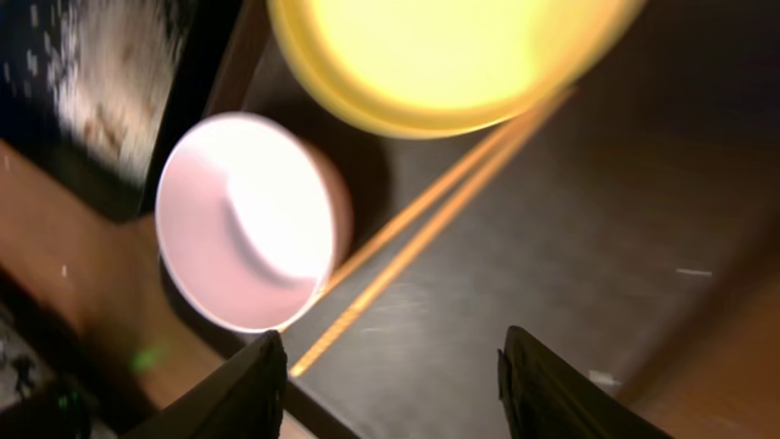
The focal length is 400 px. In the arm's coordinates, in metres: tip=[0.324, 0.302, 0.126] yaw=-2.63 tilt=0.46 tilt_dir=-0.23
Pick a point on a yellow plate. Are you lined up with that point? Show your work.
Yellow plate: at (423, 68)
Where the gripper would land: (470, 255)
Offset right in the image ≈ -0.026 m
Offset up in the image ≈ 0.098 m
Image right, in the arm's axes = (cos(yaw), sin(yaw)) = (cos(-2.63), sin(-2.63)) = (-0.872, -0.490)
Image up, in the arm's axes = (-sin(yaw), cos(yaw)) = (0.490, -0.872)
Move = offset right · image right + offset up · image up = -0.026 · (-0.872, -0.490) + 0.098 · (0.490, -0.872) = (0.071, -0.073) m
Goal = tip + move = (0.324, 0.302) + (0.071, -0.073) = (0.395, 0.229) m
Length of the move = √(0.071² + (-0.073)²) = 0.102 m
Lined up (within 0.02 m)? 0.102 ≥ 0.02, so no
